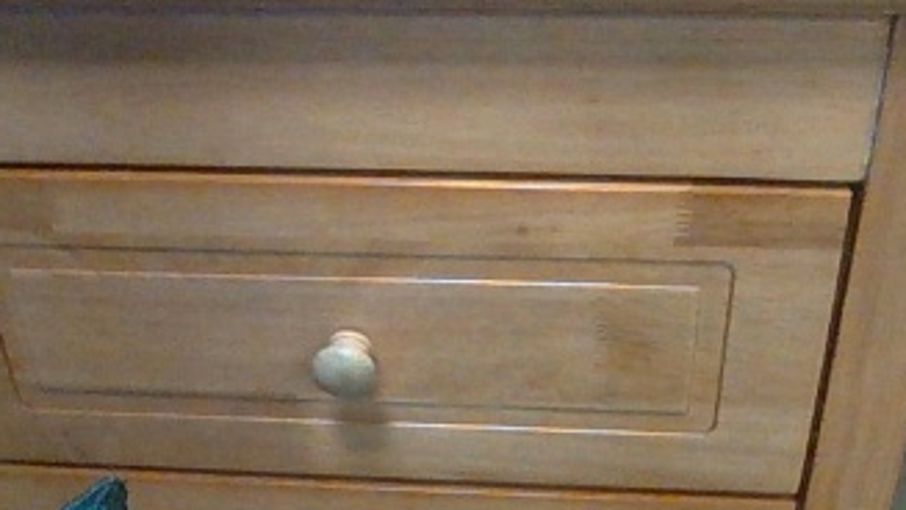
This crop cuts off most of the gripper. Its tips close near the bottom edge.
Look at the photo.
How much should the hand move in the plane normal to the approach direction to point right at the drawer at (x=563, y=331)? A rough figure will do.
Aligning the claw with the drawer at (x=563, y=331) in the end effector's frame takes 1 in to the right and 7 in down.
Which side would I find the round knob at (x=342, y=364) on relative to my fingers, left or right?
Left!
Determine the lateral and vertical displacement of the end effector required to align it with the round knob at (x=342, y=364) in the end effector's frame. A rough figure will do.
It's 2 in to the left and 7 in down.
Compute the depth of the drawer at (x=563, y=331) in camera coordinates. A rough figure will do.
Roughly 17 in.
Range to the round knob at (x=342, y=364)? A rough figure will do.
It's roughly 17 in from the lens.
